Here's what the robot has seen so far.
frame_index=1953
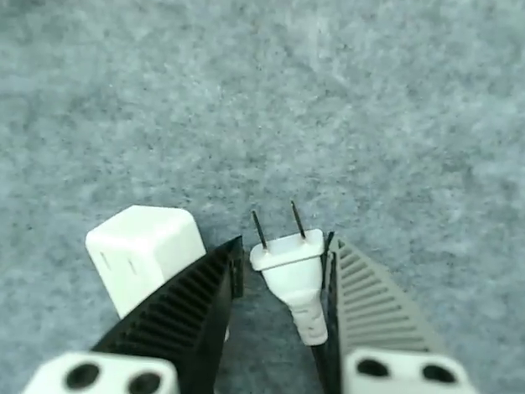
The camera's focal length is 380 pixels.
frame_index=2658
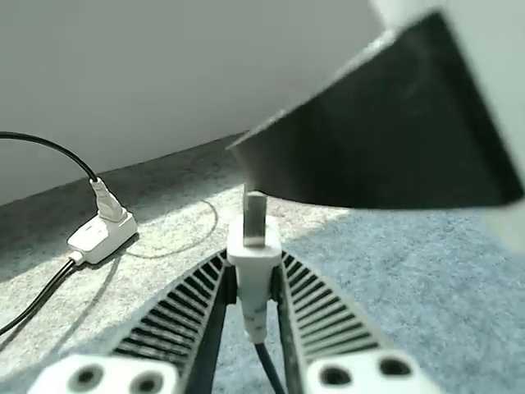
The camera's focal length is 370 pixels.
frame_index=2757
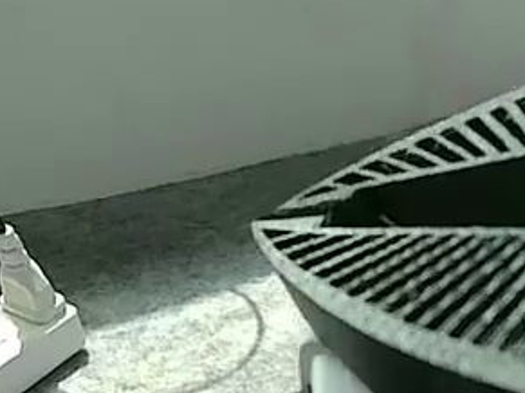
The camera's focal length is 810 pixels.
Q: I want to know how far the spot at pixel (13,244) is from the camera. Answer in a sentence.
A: Along the camera's viewing axis, the spot at pixel (13,244) is 30.4 cm out.
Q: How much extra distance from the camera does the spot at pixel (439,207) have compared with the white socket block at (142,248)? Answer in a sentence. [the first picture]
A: Relative to the camera, the spot at pixel (439,207) is deeper than the white socket block at (142,248) by 2.1 cm.
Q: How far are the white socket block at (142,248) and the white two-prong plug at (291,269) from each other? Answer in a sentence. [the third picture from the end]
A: distance from the white socket block at (142,248) to the white two-prong plug at (291,269) is roughly 4.5 cm
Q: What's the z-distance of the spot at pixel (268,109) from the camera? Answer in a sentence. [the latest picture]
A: Relative to the camera, the spot at pixel (268,109) sits at a depth of 48.4 cm.
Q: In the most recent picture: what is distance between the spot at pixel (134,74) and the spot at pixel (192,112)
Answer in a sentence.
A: A string stretched from the spot at pixel (134,74) to the spot at pixel (192,112) would measure 3.9 cm.
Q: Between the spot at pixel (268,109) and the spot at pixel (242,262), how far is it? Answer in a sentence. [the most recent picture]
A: The distance from the spot at pixel (242,262) to the spot at pixel (268,109) is 12.3 cm.
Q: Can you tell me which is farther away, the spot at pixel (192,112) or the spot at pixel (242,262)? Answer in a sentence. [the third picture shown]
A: Between the spot at pixel (192,112) and the spot at pixel (242,262), the greater distance from the camera belongs to the spot at pixel (192,112).
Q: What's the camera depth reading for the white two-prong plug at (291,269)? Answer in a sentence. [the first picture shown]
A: The depth of the white two-prong plug at (291,269) is 11.9 cm.
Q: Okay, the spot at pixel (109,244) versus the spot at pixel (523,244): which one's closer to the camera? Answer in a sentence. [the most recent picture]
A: Of the spot at pixel (109,244) and the spot at pixel (523,244), the lower depth value goes to the spot at pixel (523,244).
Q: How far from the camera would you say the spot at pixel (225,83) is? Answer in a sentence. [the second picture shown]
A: The range from the camera to the spot at pixel (225,83) is 46.6 cm.
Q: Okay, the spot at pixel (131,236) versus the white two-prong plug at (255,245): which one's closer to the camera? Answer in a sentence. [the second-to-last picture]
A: Out of the spot at pixel (131,236) and the white two-prong plug at (255,245), closest to the camera is the white two-prong plug at (255,245).
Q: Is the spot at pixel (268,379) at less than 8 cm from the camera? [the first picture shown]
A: no
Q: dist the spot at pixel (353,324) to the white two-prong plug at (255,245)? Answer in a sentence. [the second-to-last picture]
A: The distance separating the spot at pixel (353,324) and the white two-prong plug at (255,245) is roughly 3.9 cm.
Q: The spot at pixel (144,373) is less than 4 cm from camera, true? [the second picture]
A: no
